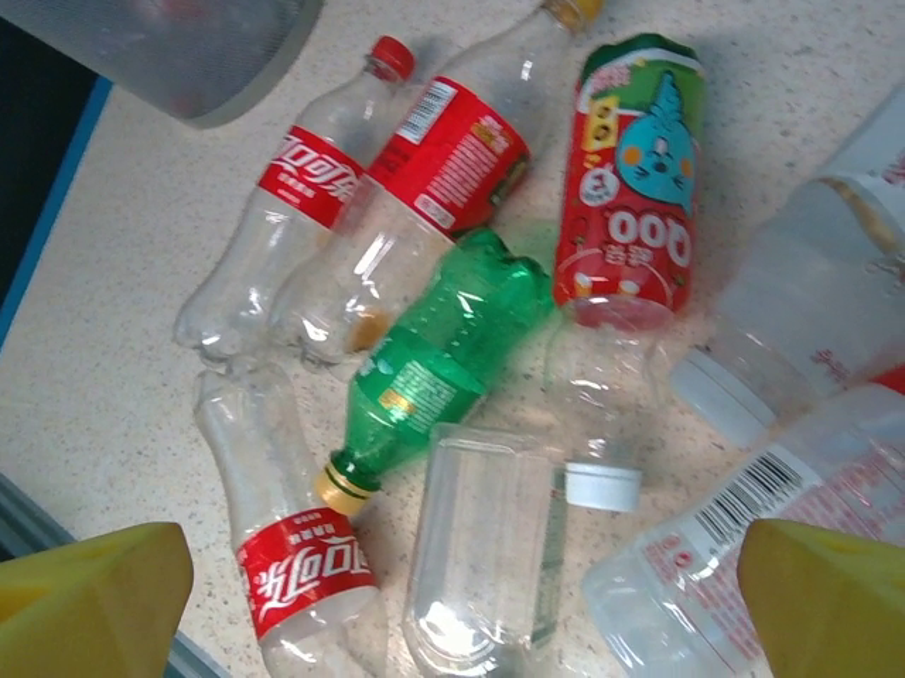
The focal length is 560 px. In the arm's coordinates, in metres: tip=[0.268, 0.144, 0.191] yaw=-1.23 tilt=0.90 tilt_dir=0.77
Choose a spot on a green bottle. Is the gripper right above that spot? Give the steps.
Green bottle: pixel (446, 346)
Spot straight below the gripper: (630, 541)
Error right in the picture: about -0.074 m
Error up in the picture: about 0.087 m
Picture right, in the arm's axes = (cos(yaw), sin(yaw)) = (cos(-1.23), sin(-1.23)) = (0.334, -0.942)
Picture up, in the arm's axes = (-sin(yaw), cos(yaw)) = (0.942, 0.334)
Move = error right * picture right + error up * picture up = -0.074 * (0.334, -0.942) + 0.087 * (0.942, 0.334) = (0.057, 0.099) m
New position = tip + move = (0.268, 0.144) + (0.057, 0.099) = (0.325, 0.243) m
Length of the move = sqrt(0.057^2 + 0.099^2) = 0.114 m
Lined up (within 0.02 m)? 0.114 >= 0.02, so no
